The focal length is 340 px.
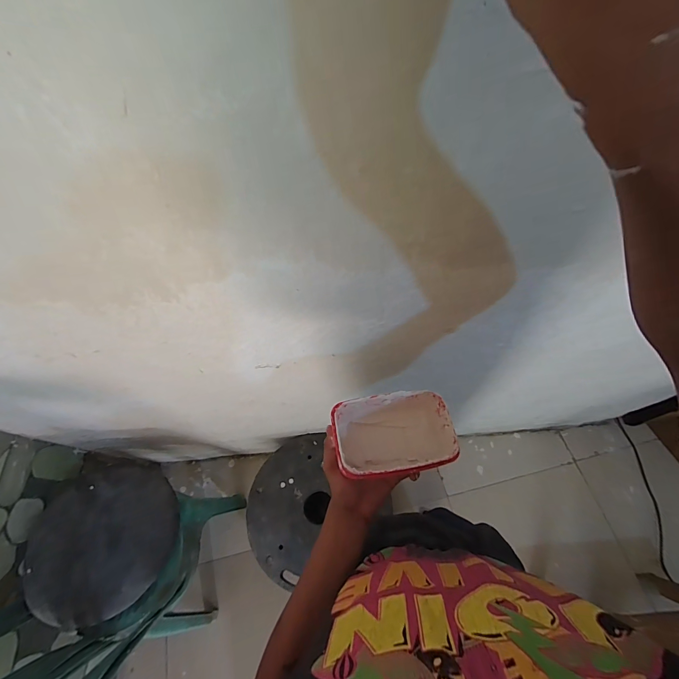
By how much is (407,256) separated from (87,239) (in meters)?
0.361

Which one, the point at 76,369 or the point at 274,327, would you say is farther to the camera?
the point at 76,369

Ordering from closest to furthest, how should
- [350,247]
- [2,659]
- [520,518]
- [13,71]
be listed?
[13,71] < [350,247] < [2,659] < [520,518]

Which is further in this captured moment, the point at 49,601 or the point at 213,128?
the point at 49,601

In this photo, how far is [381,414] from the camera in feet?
1.669

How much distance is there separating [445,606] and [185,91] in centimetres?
46.2

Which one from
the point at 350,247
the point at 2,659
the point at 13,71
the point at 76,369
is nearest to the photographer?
the point at 13,71

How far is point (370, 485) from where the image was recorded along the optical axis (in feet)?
1.598

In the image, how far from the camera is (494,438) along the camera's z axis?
1.569 m

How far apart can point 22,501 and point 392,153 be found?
129.1cm

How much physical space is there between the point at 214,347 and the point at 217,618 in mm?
1252

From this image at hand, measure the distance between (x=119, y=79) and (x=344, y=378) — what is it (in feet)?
2.069

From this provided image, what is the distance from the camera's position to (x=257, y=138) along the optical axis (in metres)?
0.278

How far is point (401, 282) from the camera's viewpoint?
464 millimetres

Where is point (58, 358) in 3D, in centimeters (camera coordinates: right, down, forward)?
(-48.1, 3.2, 57.7)

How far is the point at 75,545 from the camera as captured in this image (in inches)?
35.88

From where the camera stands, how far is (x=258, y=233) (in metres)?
0.370

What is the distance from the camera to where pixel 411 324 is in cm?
59.4

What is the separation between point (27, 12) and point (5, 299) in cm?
37.2

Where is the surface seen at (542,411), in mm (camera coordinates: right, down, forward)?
(805, 285, 1333)

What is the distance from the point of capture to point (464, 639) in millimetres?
251

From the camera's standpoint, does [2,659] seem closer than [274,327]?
No

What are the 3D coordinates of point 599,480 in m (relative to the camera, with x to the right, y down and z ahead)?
(1.123, 0.609, 1.457)
